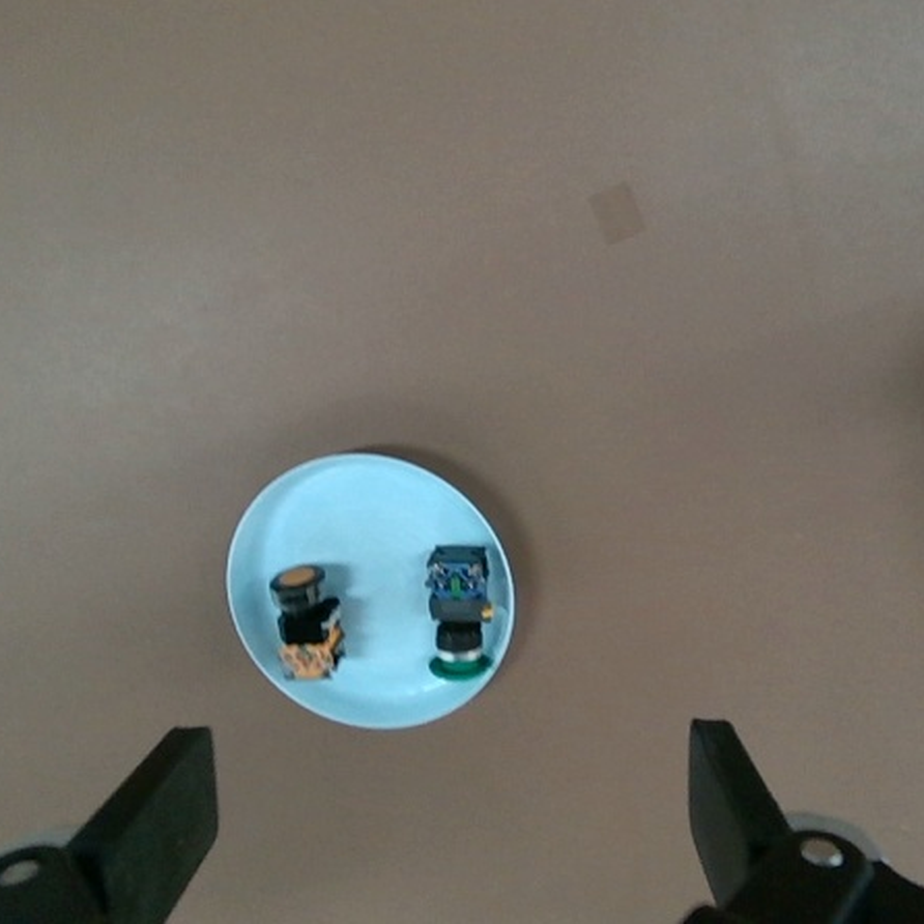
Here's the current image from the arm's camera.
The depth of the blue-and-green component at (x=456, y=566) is 48cm.
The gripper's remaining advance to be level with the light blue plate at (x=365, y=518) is 35cm.
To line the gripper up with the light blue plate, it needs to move 8cm to the left.
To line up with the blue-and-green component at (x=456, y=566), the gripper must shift left.
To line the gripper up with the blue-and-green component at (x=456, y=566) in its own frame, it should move 2cm to the left and 4cm down.
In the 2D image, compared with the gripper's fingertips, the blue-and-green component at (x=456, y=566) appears higher.
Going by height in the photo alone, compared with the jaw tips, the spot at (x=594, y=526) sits higher.
